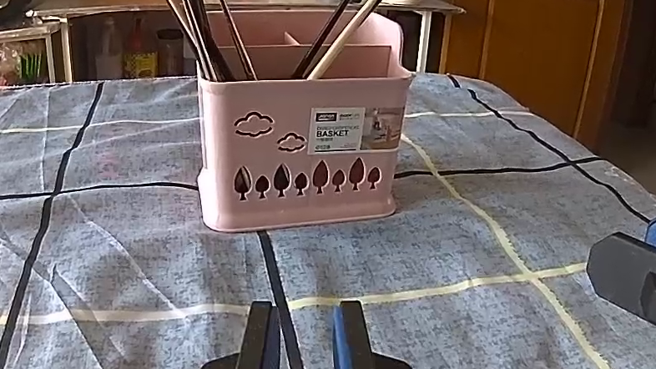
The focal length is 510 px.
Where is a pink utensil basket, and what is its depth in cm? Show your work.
Pixel: (291, 151)
Endpoints: (201, 120), (402, 120)
Size in the image = 402 - 201 = 201 px
Real size ~ 14.1 cm
Depth = focal length * real size / size in the image = 510 * 14.1 / 201 = 35.8 cm
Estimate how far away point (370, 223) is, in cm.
37.6
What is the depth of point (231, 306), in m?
0.288
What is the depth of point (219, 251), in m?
0.333
